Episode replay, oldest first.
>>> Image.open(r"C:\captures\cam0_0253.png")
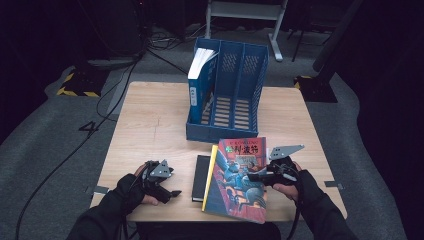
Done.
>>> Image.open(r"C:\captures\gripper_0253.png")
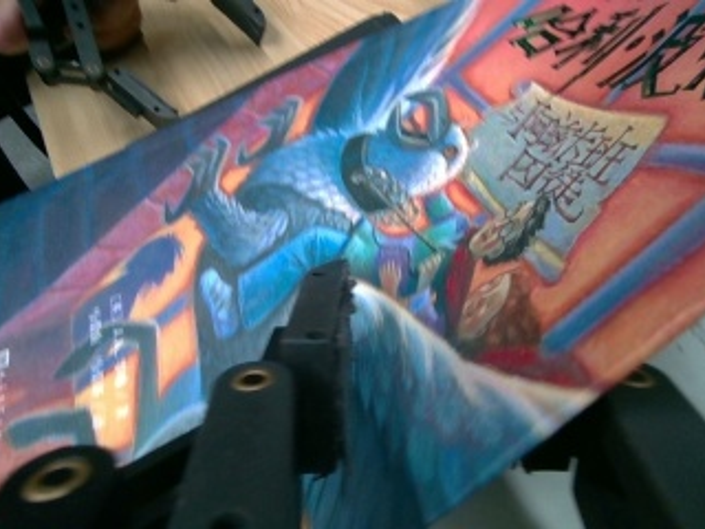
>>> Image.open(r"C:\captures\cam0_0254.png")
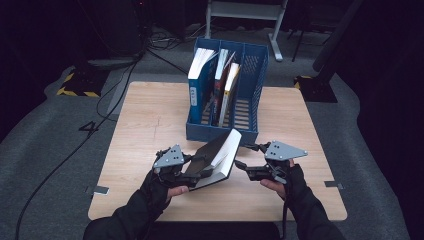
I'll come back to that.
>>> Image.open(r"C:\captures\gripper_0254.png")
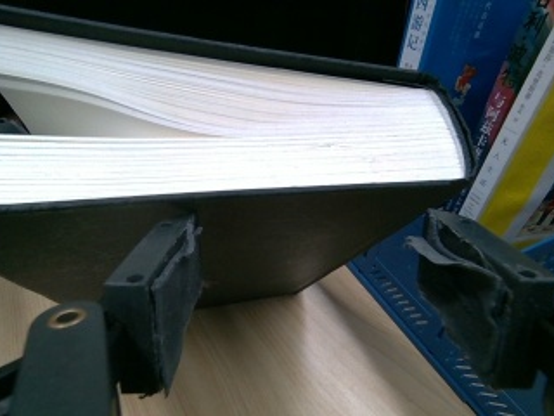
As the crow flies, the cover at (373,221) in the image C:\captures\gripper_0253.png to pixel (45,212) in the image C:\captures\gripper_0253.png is 13.7 cm.
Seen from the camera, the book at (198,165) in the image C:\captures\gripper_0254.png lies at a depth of 12.5 cm.
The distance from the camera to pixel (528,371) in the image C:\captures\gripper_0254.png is 7.2 cm.
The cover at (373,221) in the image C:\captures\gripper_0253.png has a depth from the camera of 12.3 cm.
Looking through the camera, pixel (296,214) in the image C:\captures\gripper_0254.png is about 14.2 cm away.
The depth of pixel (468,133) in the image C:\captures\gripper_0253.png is 12.2 cm.
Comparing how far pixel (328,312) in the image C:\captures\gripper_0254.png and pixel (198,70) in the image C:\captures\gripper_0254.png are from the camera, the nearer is pixel (198,70) in the image C:\captures\gripper_0254.png.
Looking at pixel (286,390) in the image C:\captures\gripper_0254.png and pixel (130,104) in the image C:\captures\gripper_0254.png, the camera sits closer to pixel (130,104) in the image C:\captures\gripper_0254.png.
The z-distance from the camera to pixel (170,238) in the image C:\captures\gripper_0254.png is 8.2 cm.
